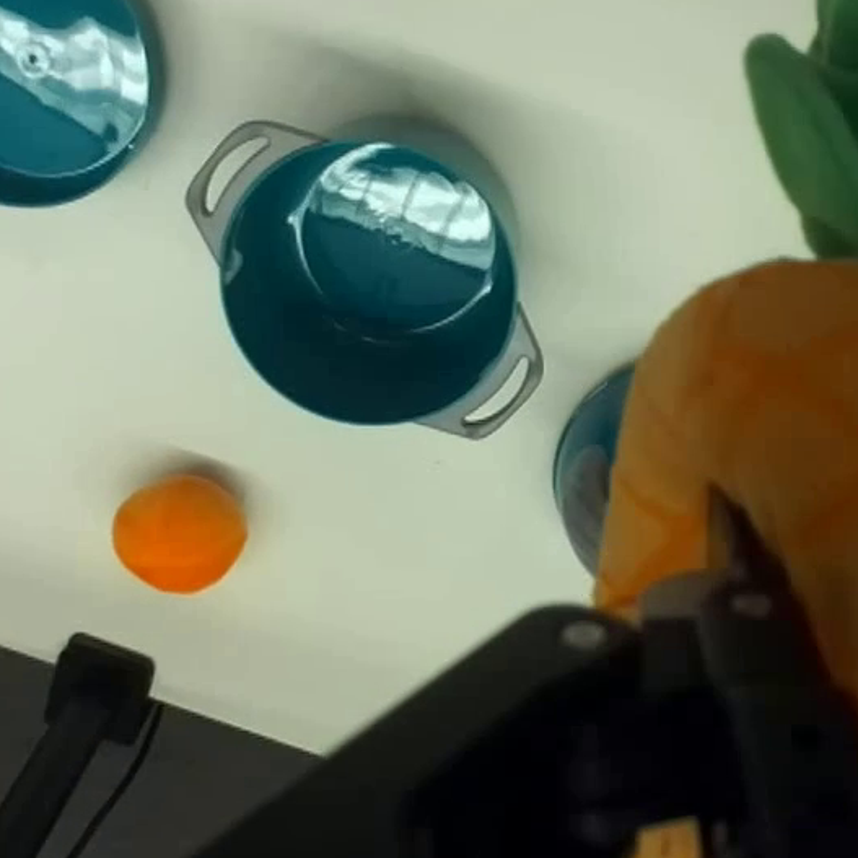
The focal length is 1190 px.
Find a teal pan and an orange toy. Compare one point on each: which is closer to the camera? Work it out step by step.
Teal pan: pixel (10, 57), depth: about 48.6 cm
Orange toy: pixel (179, 533), depth: about 54.4 cm
Comparison: 48.6 < 54.4
Closer: teal pan
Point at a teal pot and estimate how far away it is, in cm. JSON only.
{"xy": [363, 287], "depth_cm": 52.9}
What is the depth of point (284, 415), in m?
0.555
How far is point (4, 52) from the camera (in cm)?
48.4
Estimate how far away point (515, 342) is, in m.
0.463
